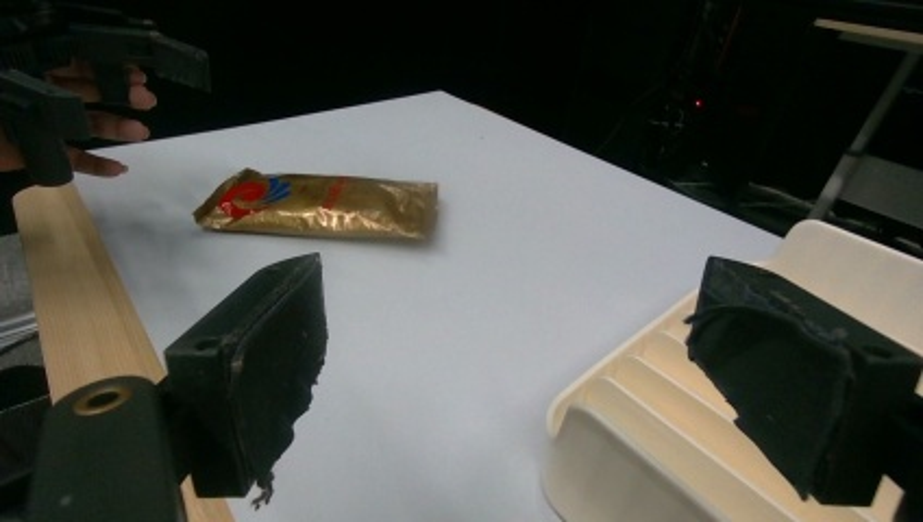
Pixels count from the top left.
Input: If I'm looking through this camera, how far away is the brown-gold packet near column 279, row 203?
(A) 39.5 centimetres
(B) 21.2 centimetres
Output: A
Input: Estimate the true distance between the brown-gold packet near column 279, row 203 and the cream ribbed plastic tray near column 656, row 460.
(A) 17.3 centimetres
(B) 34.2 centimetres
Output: B
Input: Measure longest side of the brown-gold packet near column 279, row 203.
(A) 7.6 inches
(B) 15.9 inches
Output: A
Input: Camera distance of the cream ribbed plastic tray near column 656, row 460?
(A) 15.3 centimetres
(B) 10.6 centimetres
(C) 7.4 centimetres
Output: A
